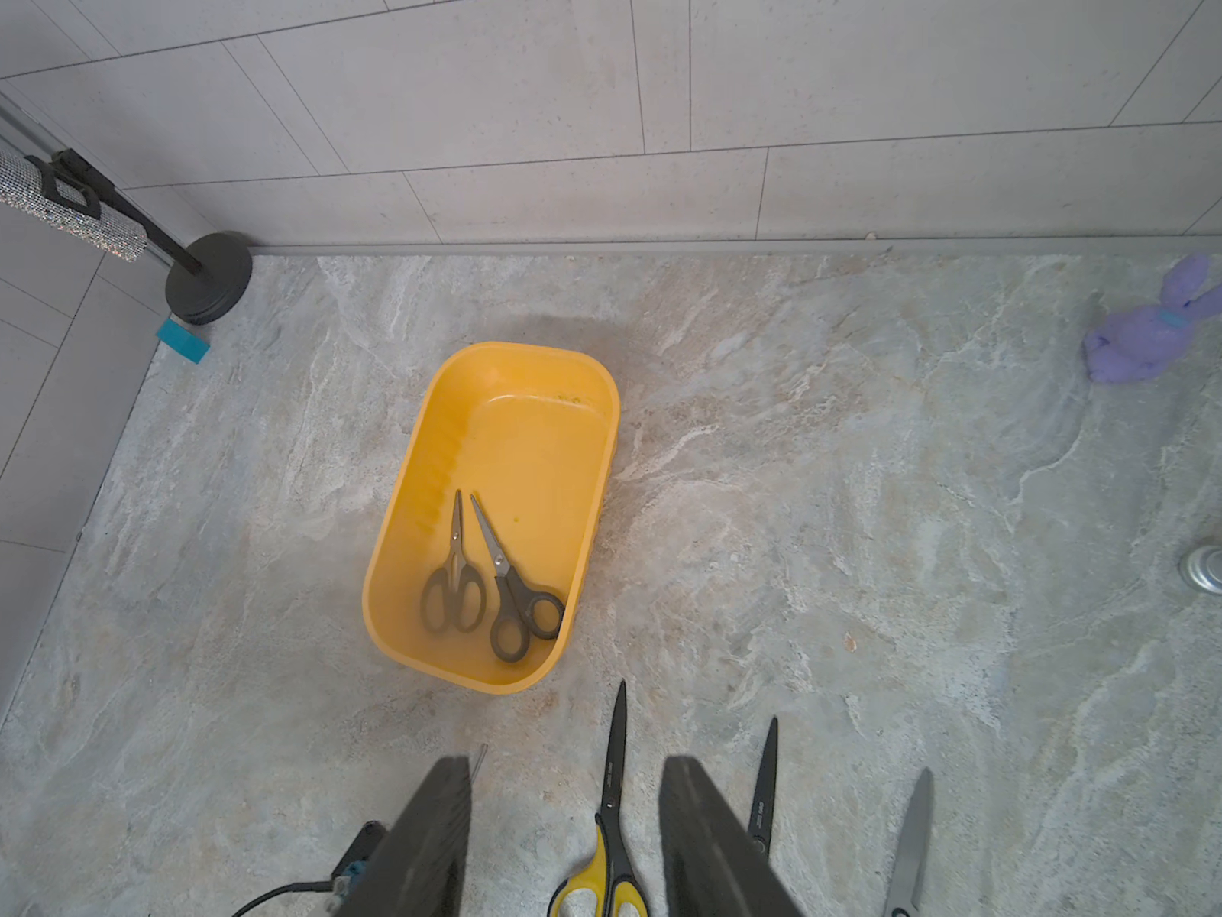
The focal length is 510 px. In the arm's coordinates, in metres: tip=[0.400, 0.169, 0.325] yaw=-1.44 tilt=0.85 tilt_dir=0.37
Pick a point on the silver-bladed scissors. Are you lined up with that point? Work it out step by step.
Silver-bladed scissors: pixel (909, 867)
Spot straight below the gripper: (674, 713)
Error right in the picture ≈ 0.140 m
Error up in the picture ≈ -0.080 m
Picture right, in the arm's axes = (cos(yaw), sin(yaw)) = (cos(-1.44), sin(-1.44)) = (0.130, -0.991)
Picture up, in the arm's axes = (-sin(yaw), cos(yaw)) = (0.991, 0.130)
Move = error right × picture right + error up × picture up = 0.140 × (0.130, -0.991) + (-0.080) × (0.991, 0.130) = (-0.061, -0.149) m
New position = tip + move = (0.400, 0.169) + (-0.061, -0.149) = (0.339, 0.020) m
Distance to move = √((-0.061)² + (-0.149)²) = 0.161 m
Lined up (within 0.02 m)? 0.161 ≥ 0.02, so no
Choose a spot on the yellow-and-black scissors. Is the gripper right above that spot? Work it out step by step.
Yellow-and-black scissors: pixel (609, 880)
Spot straight below the gripper: (674, 713)
Error right in the picture ≈ -0.050 m
Error up in the picture ≈ -0.100 m
Picture right, in the arm's axes = (cos(yaw), sin(yaw)) = (cos(-1.44), sin(-1.44)) = (0.130, -0.991)
Picture up, in the arm's axes = (-sin(yaw), cos(yaw)) = (0.991, 0.130)
Move = error right × picture right + error up × picture up = -0.050 × (0.130, -0.991) + (-0.100) × (0.991, 0.130) = (-0.106, 0.037) m
New position = tip + move = (0.400, 0.169) + (-0.106, 0.037) = (0.294, 0.206) m
Distance to move = √((-0.106)² + 0.037²) = 0.112 m
Lined up (within 0.02 m)? 0.112 ≥ 0.02, so no
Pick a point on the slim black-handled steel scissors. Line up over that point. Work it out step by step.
Slim black-handled steel scissors: pixel (456, 575)
Spot straight below the gripper: (674, 713)
Error right in the picture ≈ -0.183 m
Error up in the picture ≈ 0.102 m
Picture right, in the arm's axes = (cos(yaw), sin(yaw)) = (cos(-1.44), sin(-1.44)) = (0.130, -0.991)
Picture up, in the arm's axes = (-sin(yaw), cos(yaw)) = (0.991, 0.130)
Move = error right × picture right + error up × picture up = -0.183 × (0.130, -0.991) + 0.102 × (0.991, 0.130) = (0.077, 0.195) m
New position = tip + move = (0.400, 0.169) + (0.077, 0.195) = (0.477, 0.364) m
Distance to move = √(0.077² + 0.195²) = 0.210 m
Lined up before the move (within 0.02 m)? 0.210 ≥ 0.02, so no
